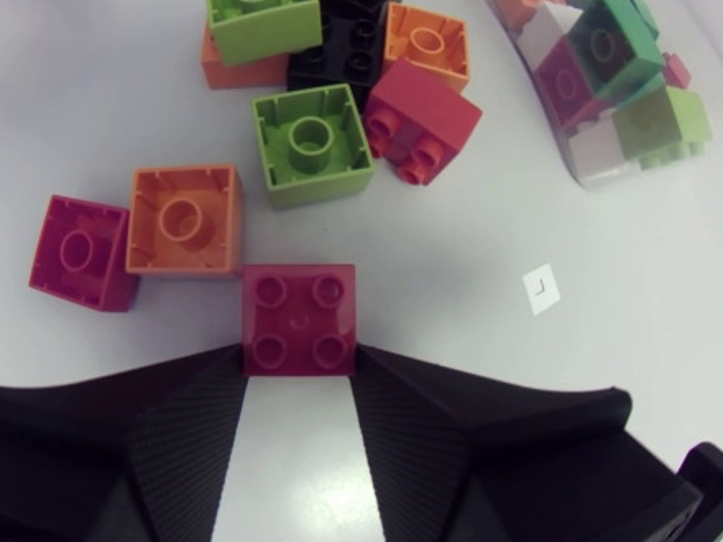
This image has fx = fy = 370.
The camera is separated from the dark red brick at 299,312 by 98 millimetres.
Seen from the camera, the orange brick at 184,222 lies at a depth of 103 millimetres.
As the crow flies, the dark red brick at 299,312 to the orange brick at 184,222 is 45 millimetres.
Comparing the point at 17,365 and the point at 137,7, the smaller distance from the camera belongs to the point at 17,365.
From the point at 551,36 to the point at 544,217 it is 79 millimetres.
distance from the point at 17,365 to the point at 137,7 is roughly 174 millimetres
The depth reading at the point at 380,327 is 124 millimetres.
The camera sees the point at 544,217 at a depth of 141 millimetres.
